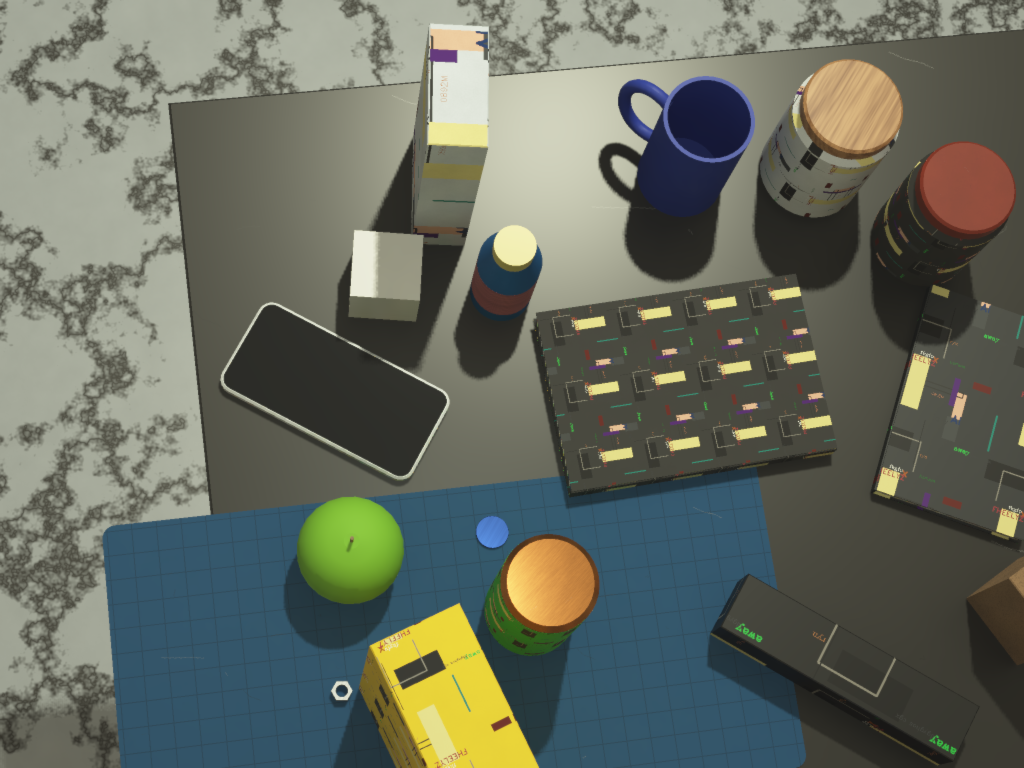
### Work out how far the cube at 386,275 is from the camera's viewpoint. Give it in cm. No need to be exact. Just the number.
136

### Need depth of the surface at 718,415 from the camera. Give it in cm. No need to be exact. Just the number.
139

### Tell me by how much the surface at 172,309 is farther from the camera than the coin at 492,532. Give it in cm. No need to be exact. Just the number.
97

